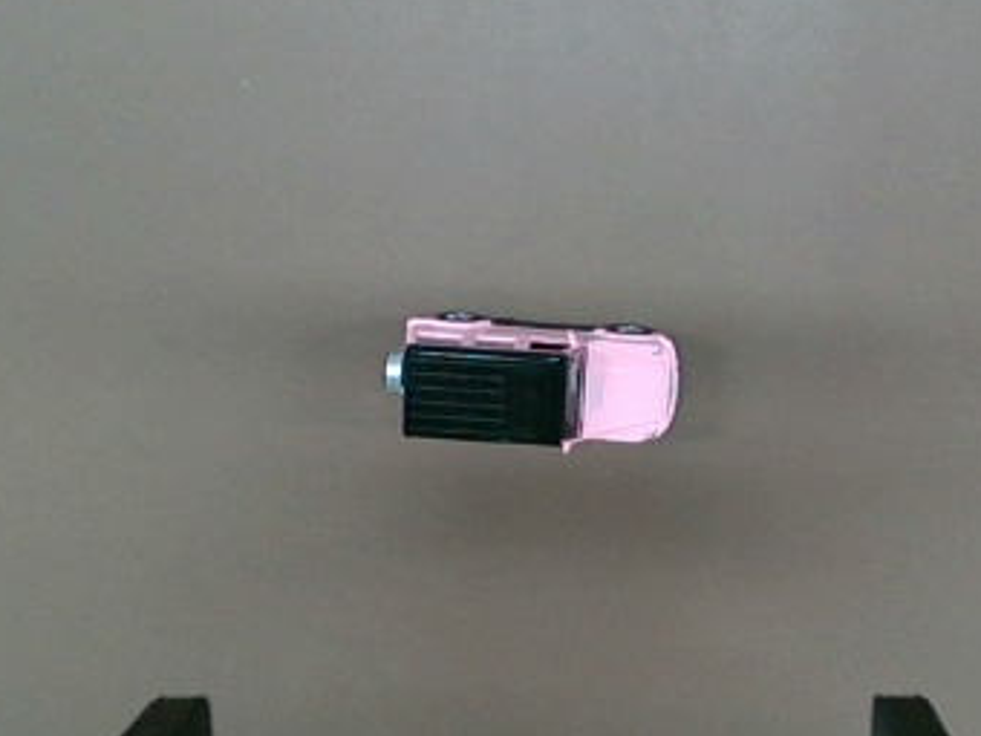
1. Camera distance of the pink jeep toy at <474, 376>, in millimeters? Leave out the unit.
483
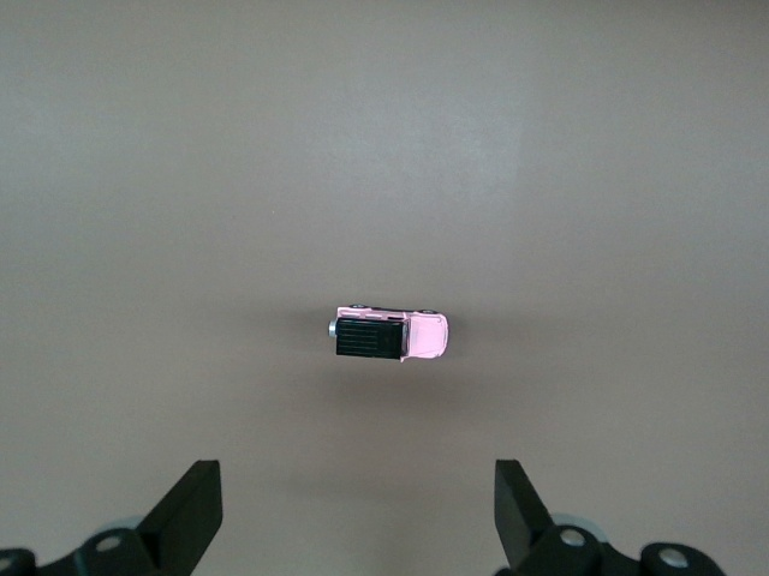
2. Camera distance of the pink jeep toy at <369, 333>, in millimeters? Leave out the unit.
494
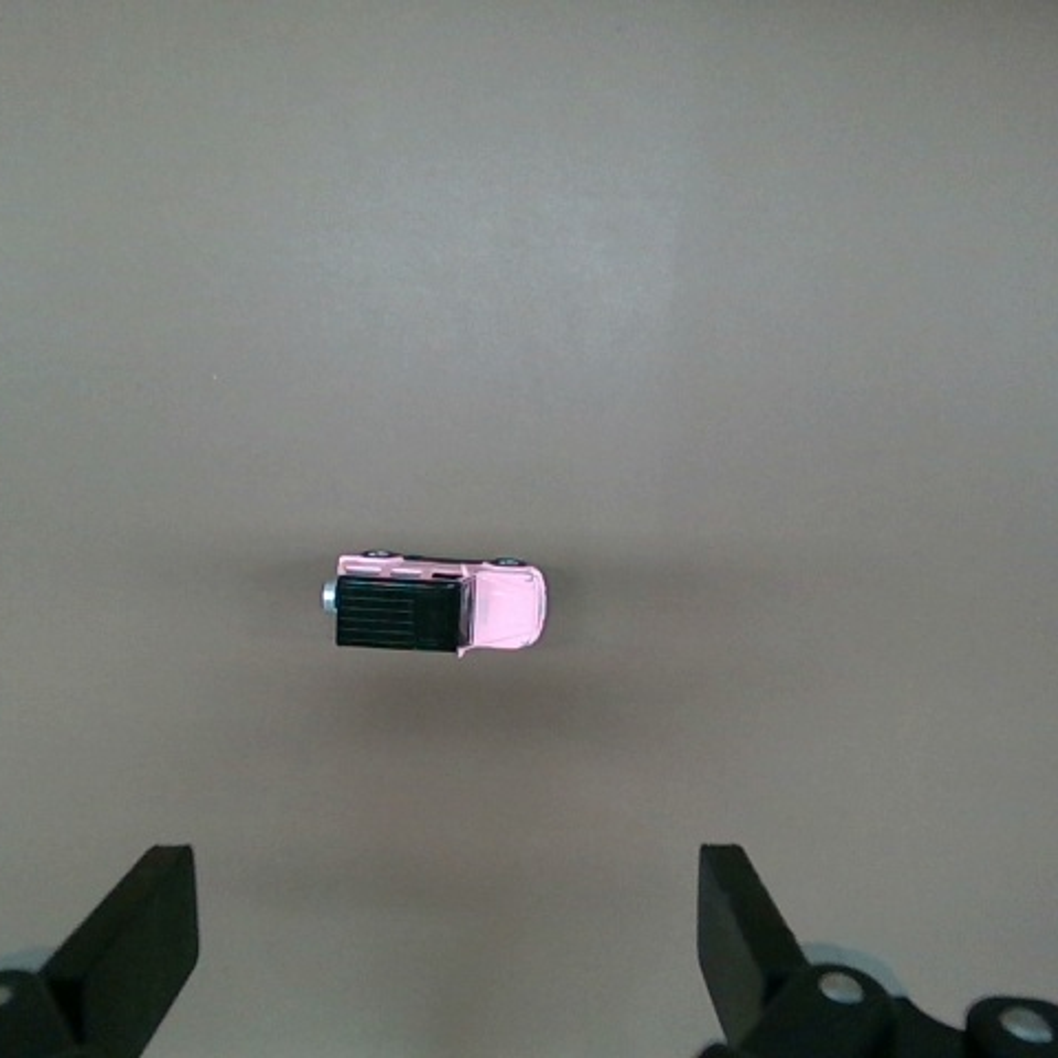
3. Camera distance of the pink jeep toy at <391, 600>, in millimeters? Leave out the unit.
485
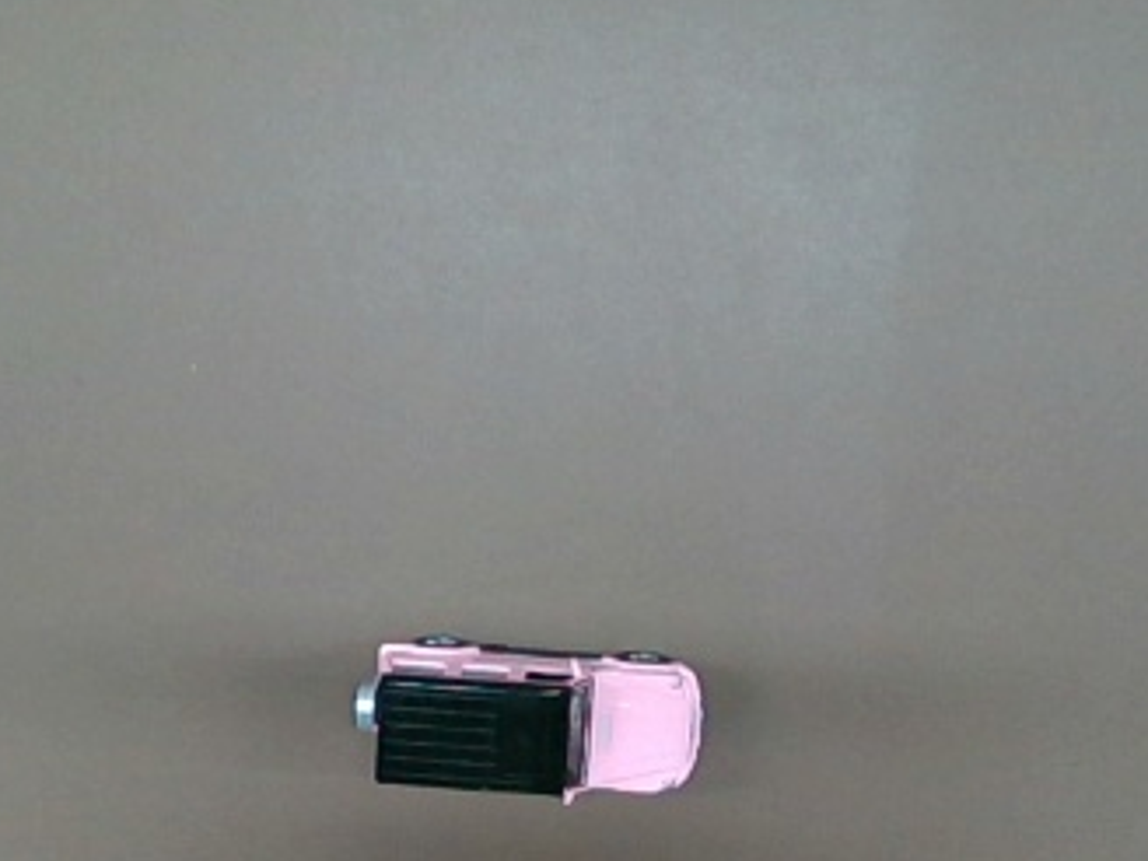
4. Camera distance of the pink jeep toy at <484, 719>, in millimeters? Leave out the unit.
494
